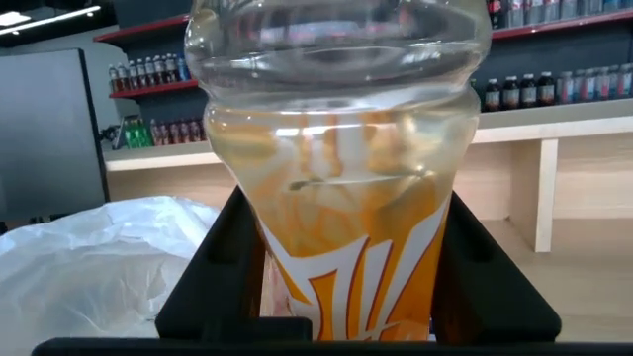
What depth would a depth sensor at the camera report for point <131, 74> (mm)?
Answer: 1881 mm
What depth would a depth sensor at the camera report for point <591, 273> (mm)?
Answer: 380 mm
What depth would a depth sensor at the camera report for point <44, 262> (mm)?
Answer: 376 mm
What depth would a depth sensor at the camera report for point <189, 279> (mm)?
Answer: 75 mm
